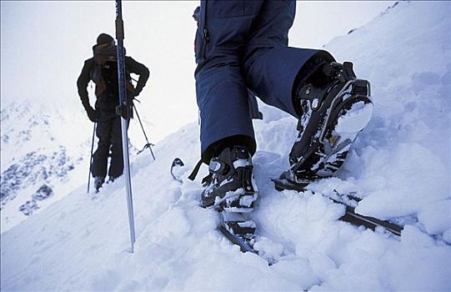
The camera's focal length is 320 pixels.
<question>what is distance of the dark pants at <108, 144> to the camera
Use centimeters. A rough figure will do. Spell it out.</question>
<answer>three hundred fifty-four centimetres</answer>
<question>Straight-line distance, the backpack at <107, 70> to the black jacket at <103, 99>? Use centimeters. A rough figure will do. Spell it out.</question>
<answer>thirty-two centimetres</answer>
<question>The black jacket at <103, 99> is how far from the camera? Use centimeters. A rough figure will do. Spell it out.</question>
<answer>three hundred thirty-eight centimetres</answer>
<question>I need to know which of the ski pole at <91, 158> and point <404, 213> is farther from the camera.</question>
<answer>the ski pole at <91, 158></answer>
<question>How far is the person in background at <108, 103> located from the dark pants at <108, 144>? Use centimeters. A rough figure will do. Spell it out.</question>
<answer>forty-six centimetres</answer>
<question>what depth is the backpack at <107, 70> at
Use centimeters. A rough figure will do. Spell it out.</question>
<answer>three hundred forty-one centimetres</answer>
